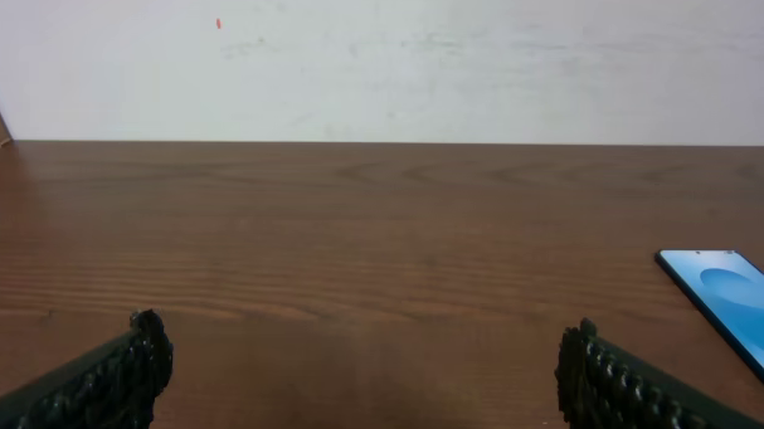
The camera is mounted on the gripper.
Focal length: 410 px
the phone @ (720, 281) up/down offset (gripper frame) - Down by 0.14 m
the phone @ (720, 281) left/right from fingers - Right by 0.30 m
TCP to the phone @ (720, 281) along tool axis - 0.21 m
